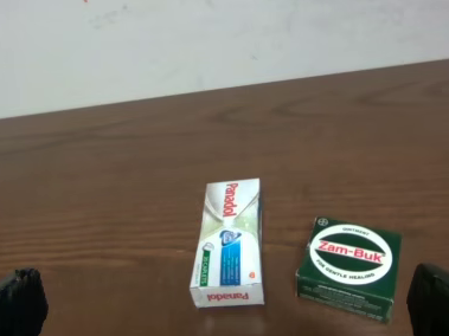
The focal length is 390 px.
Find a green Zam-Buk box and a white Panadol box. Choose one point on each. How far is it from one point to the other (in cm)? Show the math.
Green Zam-Buk box: at (350, 265), depth ~ 26.3 cm
White Panadol box: at (226, 278), depth ~ 26.8 cm
Difference across the image ~ 8.5 cm
Depth difference = 26.8 - 26.3 = 0.5 cm
Straight-line distance = sqrt(difference across the image**2 + depth difference**2) = sqrt(8.5**2 + 0.5**2) = 8.5 cm
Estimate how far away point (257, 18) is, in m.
0.557
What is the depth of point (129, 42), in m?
0.579
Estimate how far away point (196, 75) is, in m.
0.603
